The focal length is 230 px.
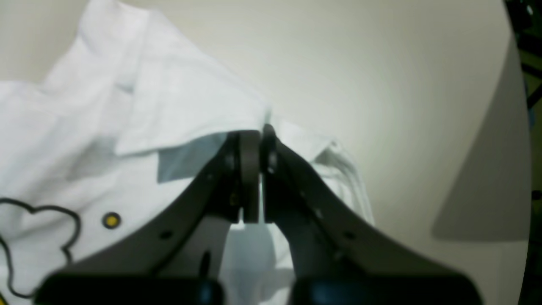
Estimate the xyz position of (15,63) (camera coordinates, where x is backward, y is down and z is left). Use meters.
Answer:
(-0.139, -0.055, 0.157)

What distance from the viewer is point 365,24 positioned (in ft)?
0.74

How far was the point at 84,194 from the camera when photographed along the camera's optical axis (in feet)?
0.44

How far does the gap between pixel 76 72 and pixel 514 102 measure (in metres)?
0.46

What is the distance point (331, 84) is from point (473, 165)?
0.19m

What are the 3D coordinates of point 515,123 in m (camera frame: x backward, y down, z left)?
(-0.289, -0.037, -0.308)

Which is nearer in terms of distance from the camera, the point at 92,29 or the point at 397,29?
the point at 92,29

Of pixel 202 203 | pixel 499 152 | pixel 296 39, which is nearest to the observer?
pixel 202 203

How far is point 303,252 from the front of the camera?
73 mm

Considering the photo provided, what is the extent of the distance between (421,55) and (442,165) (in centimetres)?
11.9

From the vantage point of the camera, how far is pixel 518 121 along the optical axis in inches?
11.48

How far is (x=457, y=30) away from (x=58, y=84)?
383mm

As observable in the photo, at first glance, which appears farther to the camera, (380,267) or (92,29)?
(92,29)

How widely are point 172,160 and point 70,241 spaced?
70 millimetres

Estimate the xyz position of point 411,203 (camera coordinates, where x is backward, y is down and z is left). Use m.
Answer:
(-0.224, 0.049, -0.135)

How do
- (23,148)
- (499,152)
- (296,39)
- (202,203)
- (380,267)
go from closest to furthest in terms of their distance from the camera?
1. (380,267)
2. (202,203)
3. (23,148)
4. (296,39)
5. (499,152)

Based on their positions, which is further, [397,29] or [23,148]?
[397,29]

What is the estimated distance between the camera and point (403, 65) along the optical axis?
236 mm

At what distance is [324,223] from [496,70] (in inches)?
14.49

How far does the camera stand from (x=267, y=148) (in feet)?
0.33

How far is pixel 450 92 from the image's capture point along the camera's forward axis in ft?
0.83

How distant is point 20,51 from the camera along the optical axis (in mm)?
140

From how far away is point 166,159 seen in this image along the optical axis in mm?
146
